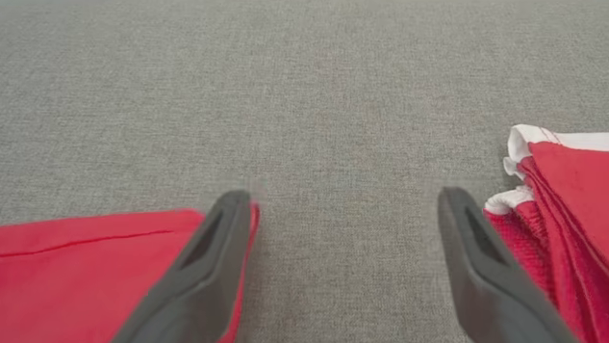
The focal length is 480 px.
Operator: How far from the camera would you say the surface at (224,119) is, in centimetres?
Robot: 26.4cm.
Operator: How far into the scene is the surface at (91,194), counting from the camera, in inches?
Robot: 9.3in.
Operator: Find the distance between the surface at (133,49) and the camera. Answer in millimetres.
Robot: 313mm.
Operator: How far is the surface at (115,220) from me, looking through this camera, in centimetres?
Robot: 22.0cm.
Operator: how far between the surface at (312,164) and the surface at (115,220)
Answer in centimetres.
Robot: 9.4cm.
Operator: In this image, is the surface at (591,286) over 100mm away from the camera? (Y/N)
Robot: Y.
